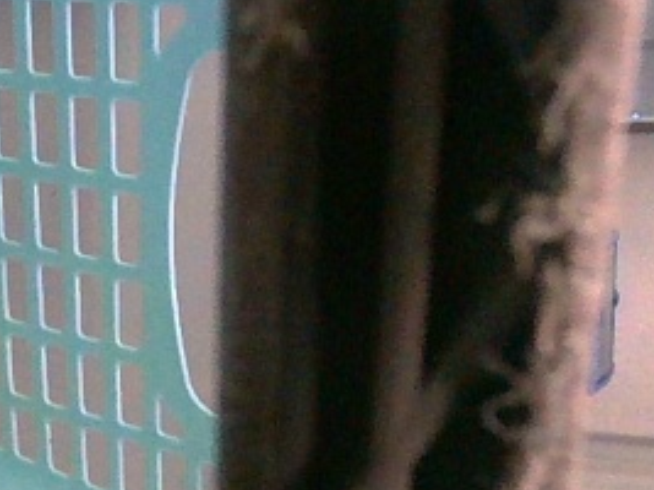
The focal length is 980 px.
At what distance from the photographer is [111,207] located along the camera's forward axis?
0.288 meters

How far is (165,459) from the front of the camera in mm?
305

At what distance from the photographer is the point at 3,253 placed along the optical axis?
31.4 centimetres

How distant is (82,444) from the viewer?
320 millimetres

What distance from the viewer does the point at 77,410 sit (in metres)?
0.317

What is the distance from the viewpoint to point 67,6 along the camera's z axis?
277mm

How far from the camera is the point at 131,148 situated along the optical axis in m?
0.278

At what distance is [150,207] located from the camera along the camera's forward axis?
0.922 ft

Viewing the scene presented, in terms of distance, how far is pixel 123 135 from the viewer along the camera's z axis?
279 millimetres
